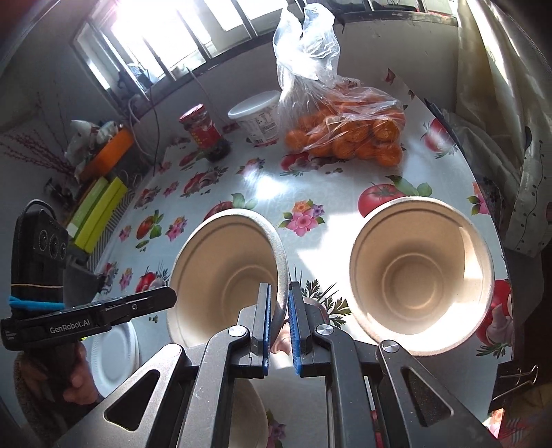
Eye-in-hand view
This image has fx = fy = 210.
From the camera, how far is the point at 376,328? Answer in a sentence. The point at 376,328 is at a depth of 12.1 centimeters.
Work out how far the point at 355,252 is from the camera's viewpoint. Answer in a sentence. From the lens, the point at 355,252 is about 16.1 centimeters away.
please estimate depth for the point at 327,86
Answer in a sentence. Along the camera's viewing axis, the point at 327,86 is 25.2 centimeters out.
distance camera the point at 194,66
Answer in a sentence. Along the camera's viewing axis, the point at 194,66 is 42.4 centimeters out.
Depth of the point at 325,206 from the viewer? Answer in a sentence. In camera coordinates, the point at 325,206 has a depth of 26.6 centimeters.
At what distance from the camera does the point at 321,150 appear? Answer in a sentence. Along the camera's viewing axis, the point at 321,150 is 30.8 centimeters out.
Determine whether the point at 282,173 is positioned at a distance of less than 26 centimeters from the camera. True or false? false
